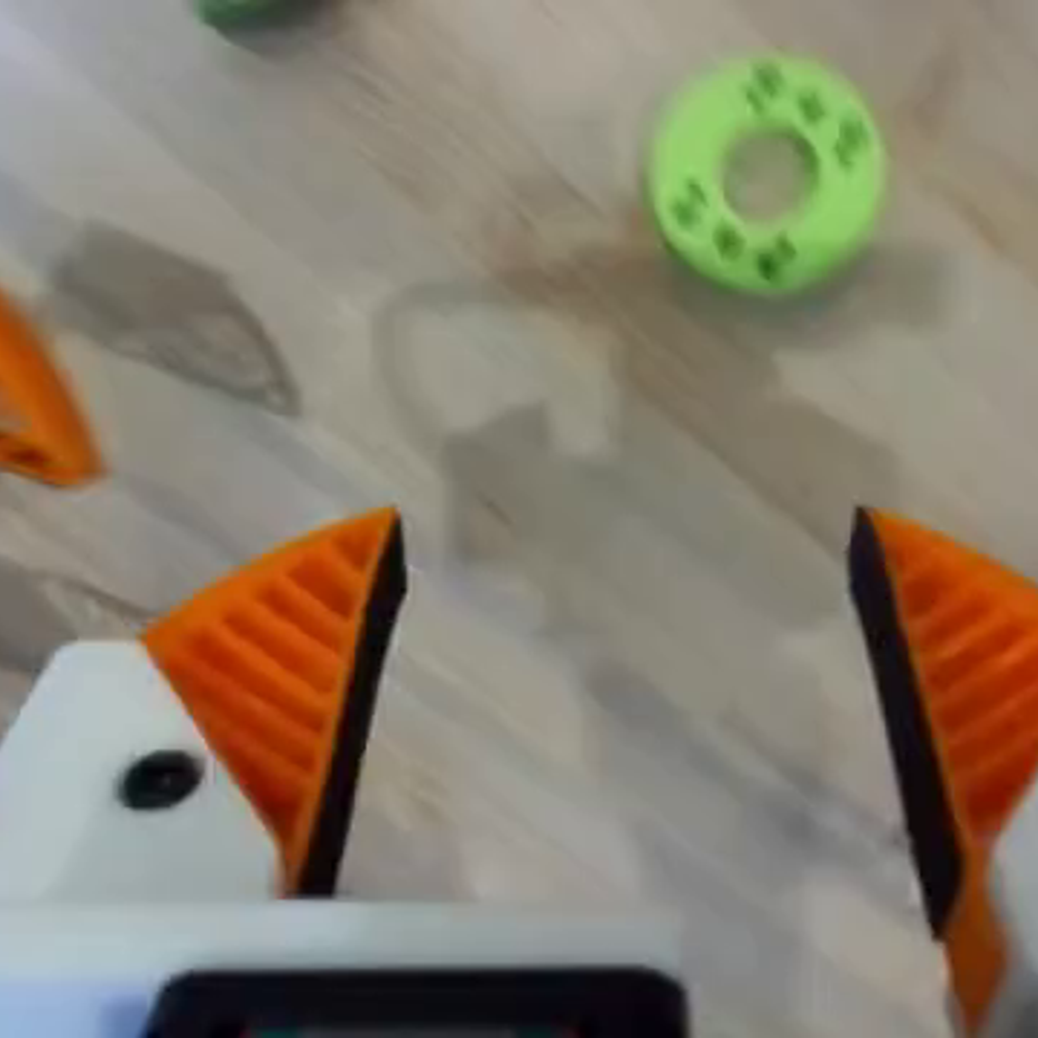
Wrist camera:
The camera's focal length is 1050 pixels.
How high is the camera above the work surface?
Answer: approx. 426mm
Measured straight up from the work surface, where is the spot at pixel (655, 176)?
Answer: approx. 19mm
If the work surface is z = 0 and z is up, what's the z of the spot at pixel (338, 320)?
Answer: approx. 0mm
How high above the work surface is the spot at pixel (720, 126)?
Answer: approx. 20mm
